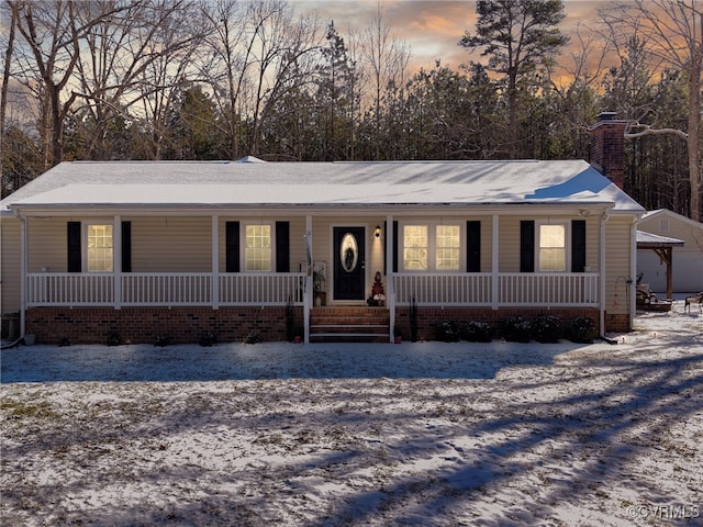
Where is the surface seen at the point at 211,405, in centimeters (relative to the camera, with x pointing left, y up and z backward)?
(193, -196, -743)

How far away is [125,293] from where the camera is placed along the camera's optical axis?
12352 mm

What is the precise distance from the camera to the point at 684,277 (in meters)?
24.6

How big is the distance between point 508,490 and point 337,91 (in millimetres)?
28628

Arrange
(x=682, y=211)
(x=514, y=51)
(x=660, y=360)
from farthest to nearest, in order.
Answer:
(x=682, y=211) > (x=514, y=51) > (x=660, y=360)

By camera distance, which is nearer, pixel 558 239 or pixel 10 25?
pixel 558 239

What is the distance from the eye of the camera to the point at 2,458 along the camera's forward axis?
5.56 meters

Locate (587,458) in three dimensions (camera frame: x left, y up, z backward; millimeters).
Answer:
(-2432, -2013, -5562)

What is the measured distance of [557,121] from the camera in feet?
108

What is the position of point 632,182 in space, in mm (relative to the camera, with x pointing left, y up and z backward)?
(-20002, 5754, -38406)

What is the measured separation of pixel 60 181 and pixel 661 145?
37.2 meters

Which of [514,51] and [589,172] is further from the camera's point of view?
[514,51]

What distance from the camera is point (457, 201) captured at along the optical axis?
1181 centimetres

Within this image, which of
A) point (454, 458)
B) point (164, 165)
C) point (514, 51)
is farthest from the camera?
point (514, 51)

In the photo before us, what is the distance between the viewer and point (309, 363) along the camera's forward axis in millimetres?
9891

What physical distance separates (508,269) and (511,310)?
1445 millimetres

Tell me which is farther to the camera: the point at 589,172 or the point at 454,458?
the point at 589,172

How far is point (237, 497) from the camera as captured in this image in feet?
15.4

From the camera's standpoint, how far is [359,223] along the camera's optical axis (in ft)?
44.5

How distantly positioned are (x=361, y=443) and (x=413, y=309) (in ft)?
20.3

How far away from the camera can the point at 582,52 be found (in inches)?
1192

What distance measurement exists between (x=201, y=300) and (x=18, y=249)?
17.1 ft

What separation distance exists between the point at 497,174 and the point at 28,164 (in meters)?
22.5
